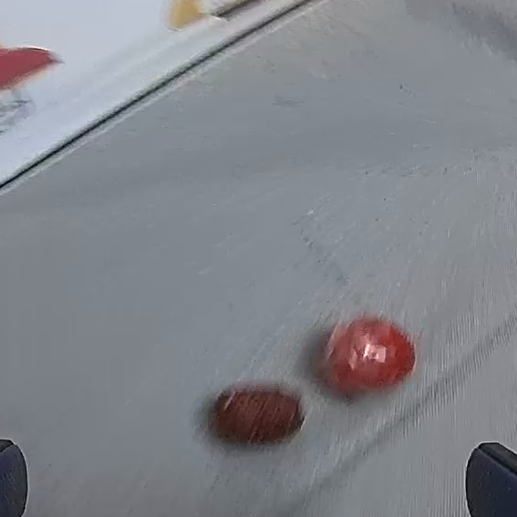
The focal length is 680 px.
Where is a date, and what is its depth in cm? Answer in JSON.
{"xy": [255, 415], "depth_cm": 23.3}
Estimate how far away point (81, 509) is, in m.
0.225
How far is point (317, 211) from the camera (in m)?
0.291
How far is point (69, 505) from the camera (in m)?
0.226
